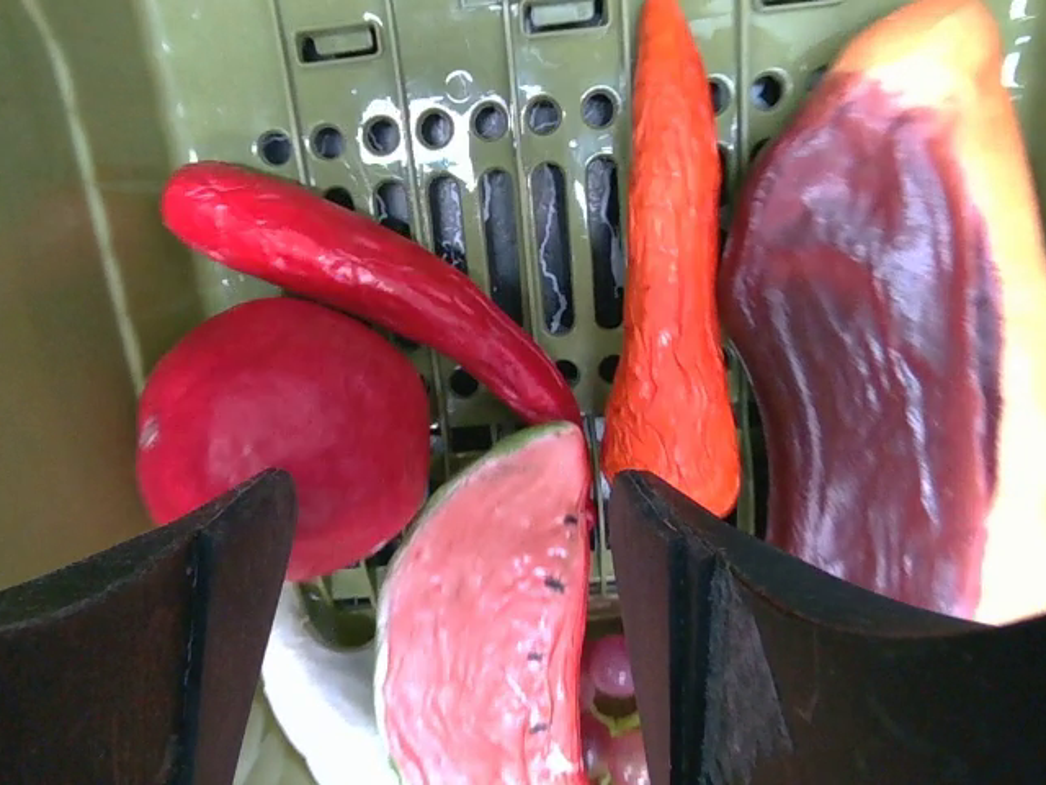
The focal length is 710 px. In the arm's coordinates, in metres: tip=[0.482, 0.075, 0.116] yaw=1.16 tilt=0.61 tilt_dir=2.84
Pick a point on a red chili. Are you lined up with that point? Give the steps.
Red chili: at (241, 213)
Spot straight below the gripper: (477, 386)
Offset right in the picture ≈ -0.058 m
Offset up in the picture ≈ 0.054 m
Picture right, in the arm's axes = (cos(yaw), sin(yaw)) = (cos(1.16), sin(1.16)) = (0.399, 0.917)
Picture up, in the arm's axes = (-sin(yaw), cos(yaw)) = (-0.917, 0.399)
Move = offset right × picture right + offset up × picture up = -0.058 × (0.399, 0.917) + 0.054 × (-0.917, 0.399) = (-0.073, -0.032) m
Target = tip + move = (0.482, 0.075) + (-0.073, -0.032) = (0.409, 0.043) m
Length of the move = √((-0.073)² + (-0.032)²) = 0.080 m
Lined up (within 0.02 m)? 0.080 ≥ 0.02, so no
